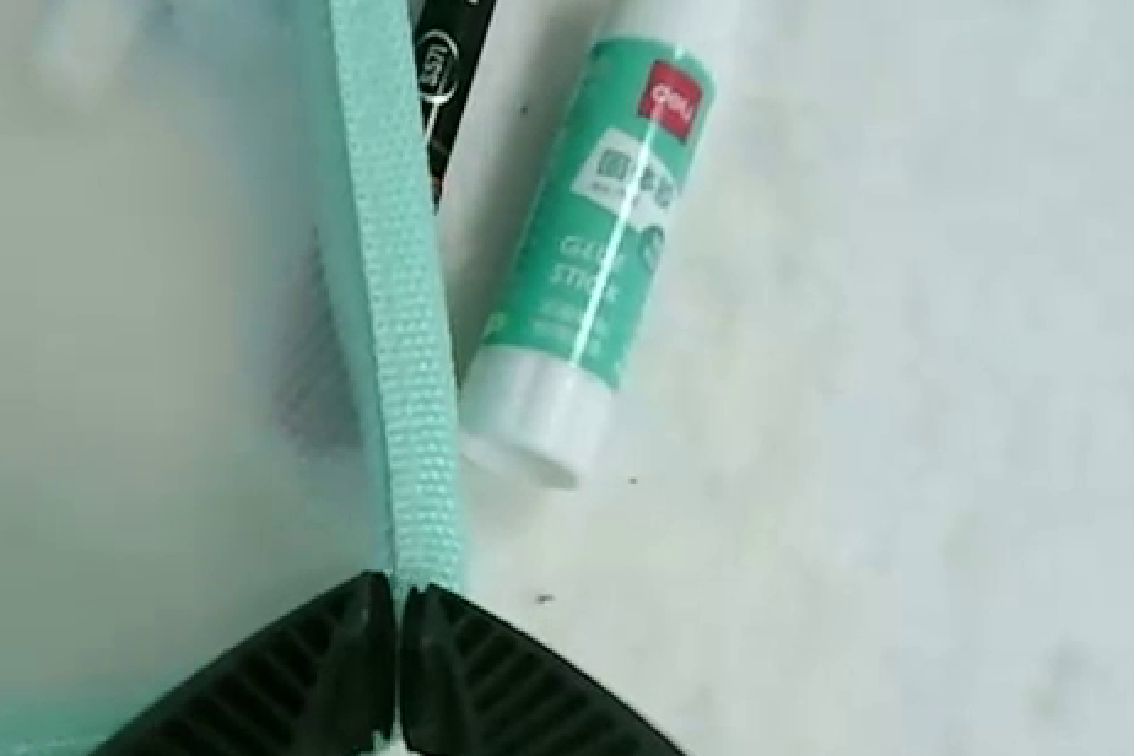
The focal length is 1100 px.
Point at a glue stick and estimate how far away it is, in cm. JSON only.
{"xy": [602, 207], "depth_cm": 15.2}
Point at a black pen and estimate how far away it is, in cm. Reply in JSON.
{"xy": [472, 8], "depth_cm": 16.6}
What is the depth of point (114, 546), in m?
0.148
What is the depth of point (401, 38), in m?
0.155
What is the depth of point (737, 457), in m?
0.164
